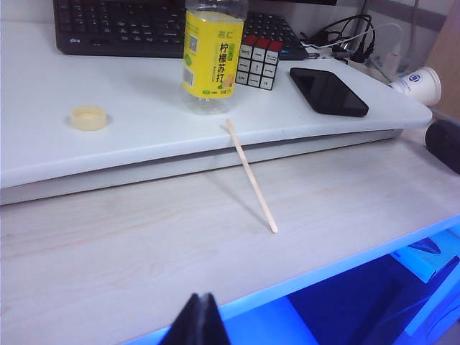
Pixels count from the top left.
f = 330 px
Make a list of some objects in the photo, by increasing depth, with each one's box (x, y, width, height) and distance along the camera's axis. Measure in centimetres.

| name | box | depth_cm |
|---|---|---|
| wooden stick | [226, 119, 52, 115] | 33.7 |
| yellow labeled plastic bottle | [183, 0, 65, 114] | 34.0 |
| Rubik's cube | [236, 35, 46, 55] | 46.5 |
| black smartphone | [290, 68, 79, 49] | 48.2 |
| black keyboard | [53, 0, 253, 60] | 53.4 |
| white paper cup | [388, 67, 53, 39] | 58.8 |
| black cable | [341, 18, 35, 42] | 78.5 |
| black cable | [350, 21, 24, 42] | 78.8 |
| black cable | [309, 14, 66, 32] | 84.9 |

